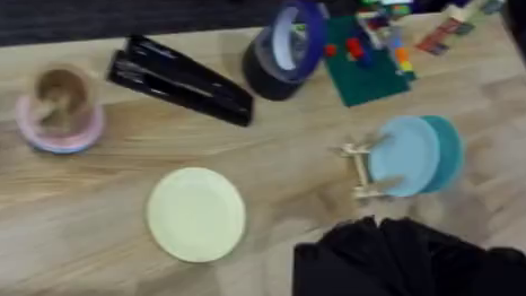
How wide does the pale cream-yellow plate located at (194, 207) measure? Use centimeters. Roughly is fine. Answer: About 12 cm.
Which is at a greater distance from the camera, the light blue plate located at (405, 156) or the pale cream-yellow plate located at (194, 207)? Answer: The light blue plate.
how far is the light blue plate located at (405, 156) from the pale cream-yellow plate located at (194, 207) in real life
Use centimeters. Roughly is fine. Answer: About 30 cm.
